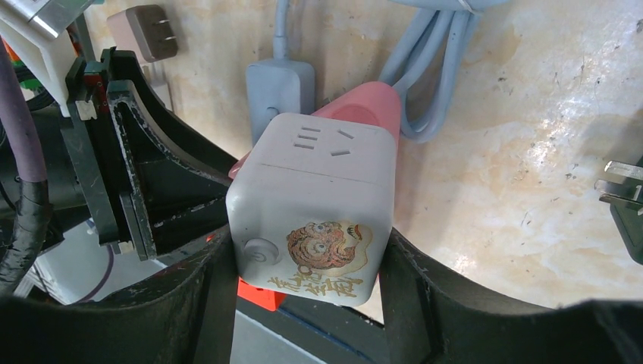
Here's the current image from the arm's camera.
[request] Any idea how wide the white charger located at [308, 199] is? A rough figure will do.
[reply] 5cm.
